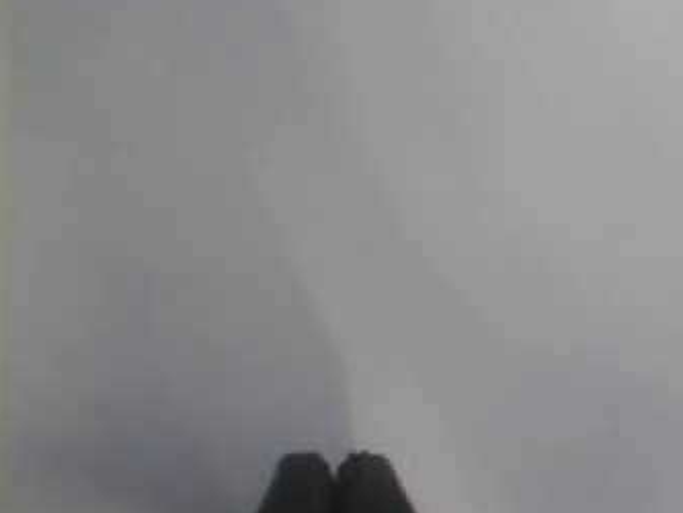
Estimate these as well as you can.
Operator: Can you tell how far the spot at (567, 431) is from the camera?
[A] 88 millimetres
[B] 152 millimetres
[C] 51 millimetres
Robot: B
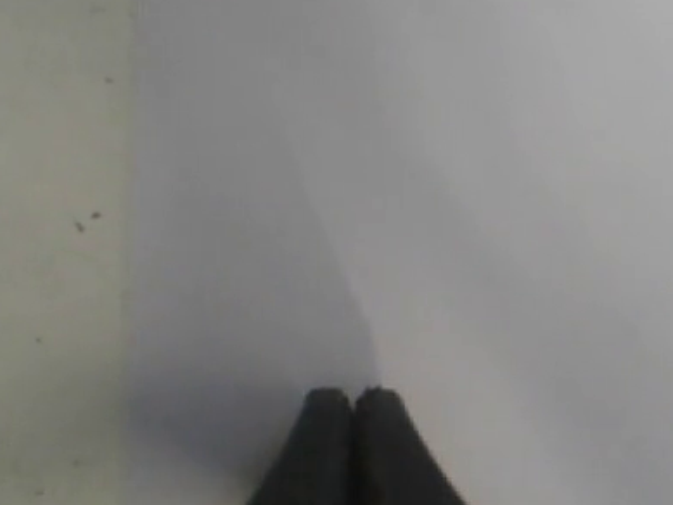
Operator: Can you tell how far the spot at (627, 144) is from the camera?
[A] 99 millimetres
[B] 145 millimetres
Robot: B
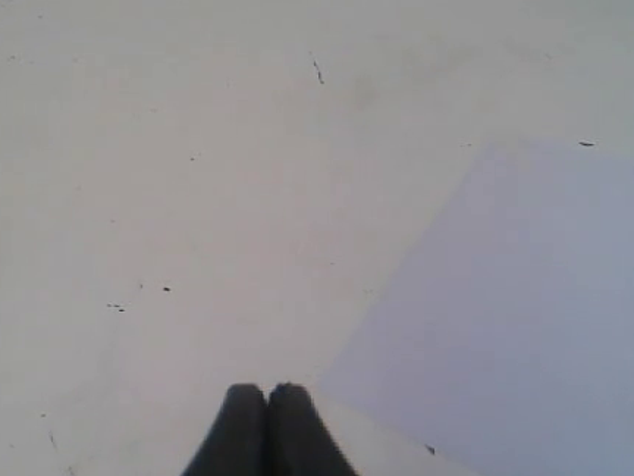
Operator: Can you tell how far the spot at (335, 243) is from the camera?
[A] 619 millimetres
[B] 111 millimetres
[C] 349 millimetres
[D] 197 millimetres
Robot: C
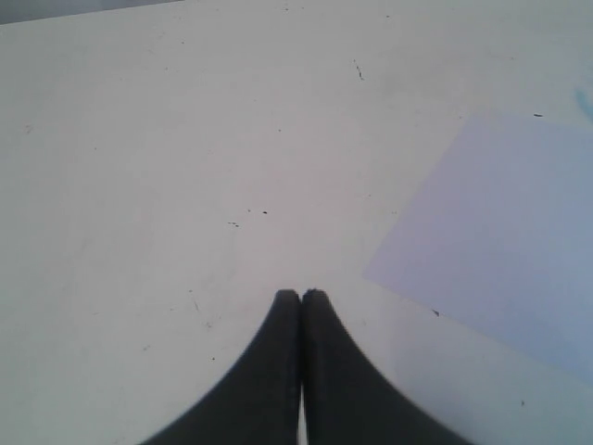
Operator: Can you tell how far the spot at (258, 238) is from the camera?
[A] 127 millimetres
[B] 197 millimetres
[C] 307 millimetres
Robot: C
